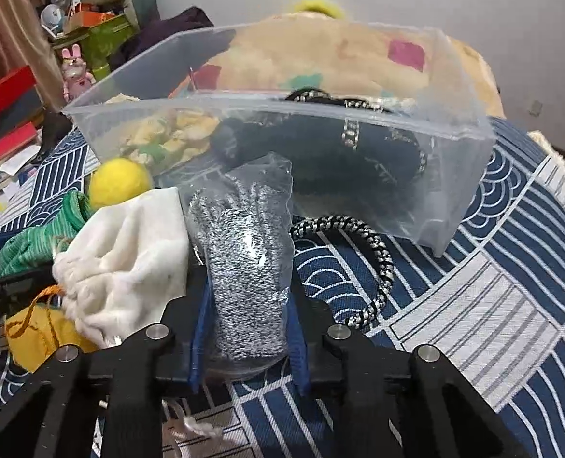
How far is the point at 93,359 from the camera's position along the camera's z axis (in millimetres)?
64

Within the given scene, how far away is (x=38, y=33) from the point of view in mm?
956

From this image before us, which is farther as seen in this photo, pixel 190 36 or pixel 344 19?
pixel 344 19

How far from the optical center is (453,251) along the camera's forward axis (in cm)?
14.4

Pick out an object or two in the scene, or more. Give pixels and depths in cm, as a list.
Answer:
- bagged gray glove [246,261]: 11.0 cm

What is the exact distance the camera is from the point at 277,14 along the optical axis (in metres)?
1.201

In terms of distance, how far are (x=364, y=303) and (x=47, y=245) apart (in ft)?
0.601

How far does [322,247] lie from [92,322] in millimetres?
114

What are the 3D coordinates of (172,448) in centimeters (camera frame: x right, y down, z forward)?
(-4.3, 9.8, 9.8)

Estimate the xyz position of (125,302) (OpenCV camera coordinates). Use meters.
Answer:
(-0.058, 0.029, 0.099)

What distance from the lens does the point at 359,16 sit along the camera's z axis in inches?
43.57

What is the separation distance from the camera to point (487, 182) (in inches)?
6.28

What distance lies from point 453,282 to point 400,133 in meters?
0.083

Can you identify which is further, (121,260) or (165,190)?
(165,190)

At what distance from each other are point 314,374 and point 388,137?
85 mm

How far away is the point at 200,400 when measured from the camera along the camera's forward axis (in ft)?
0.370

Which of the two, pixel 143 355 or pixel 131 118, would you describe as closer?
pixel 143 355

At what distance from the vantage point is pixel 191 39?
0.800ft
